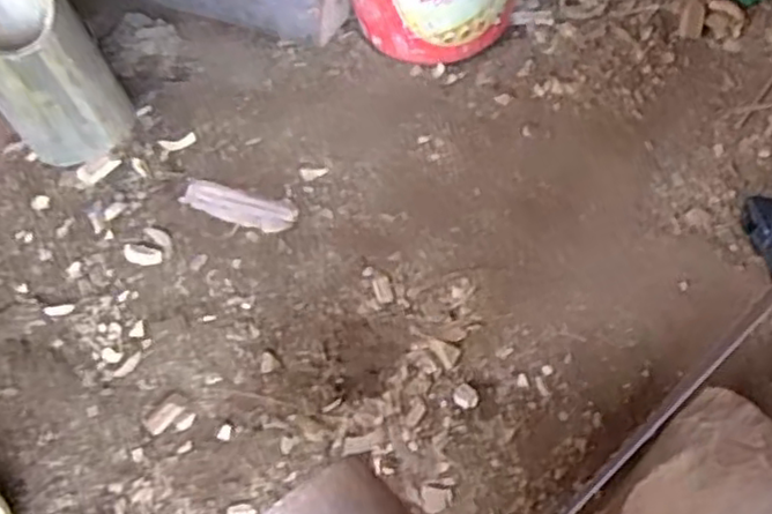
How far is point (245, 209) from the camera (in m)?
0.550
